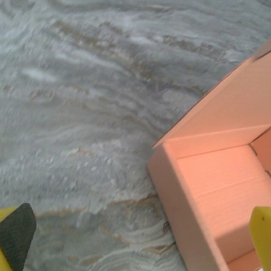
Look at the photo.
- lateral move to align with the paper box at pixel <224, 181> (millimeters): right by 88
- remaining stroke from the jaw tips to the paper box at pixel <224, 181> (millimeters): 118
